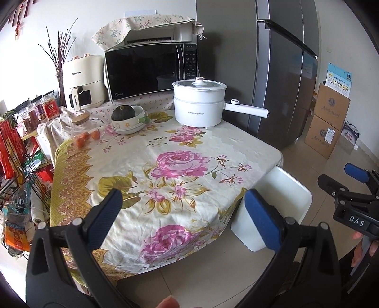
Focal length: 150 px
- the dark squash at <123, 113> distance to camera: 54.4 centimeters
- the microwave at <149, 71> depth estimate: 59.9 centimeters
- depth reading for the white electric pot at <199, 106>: 54.2 centimeters
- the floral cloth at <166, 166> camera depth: 42.8 centimeters
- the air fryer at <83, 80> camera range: 53.3 centimeters
